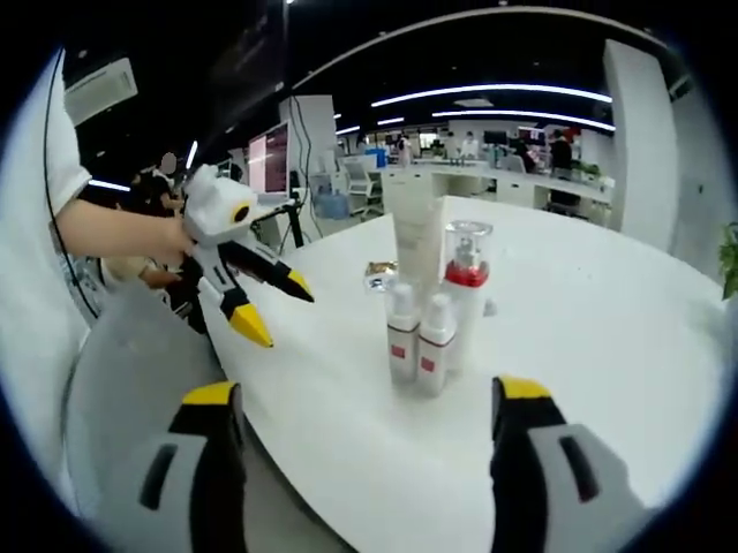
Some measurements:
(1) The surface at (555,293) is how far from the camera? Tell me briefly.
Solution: The surface at (555,293) appears at a camera distance of 0.341 m.
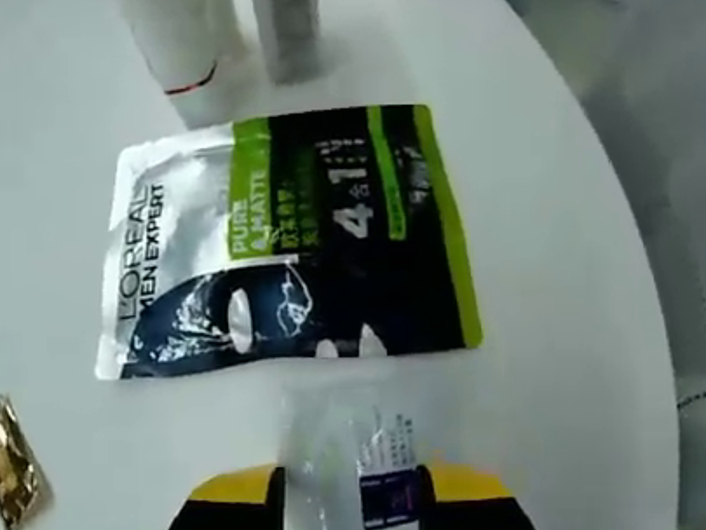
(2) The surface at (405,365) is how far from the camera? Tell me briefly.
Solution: The surface at (405,365) appears at a camera distance of 0.133 m.
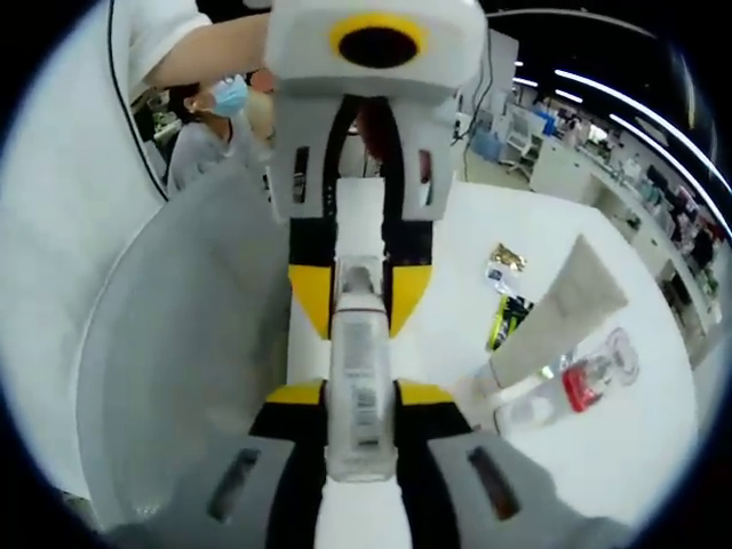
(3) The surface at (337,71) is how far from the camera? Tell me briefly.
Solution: The surface at (337,71) appears at a camera distance of 0.063 m.
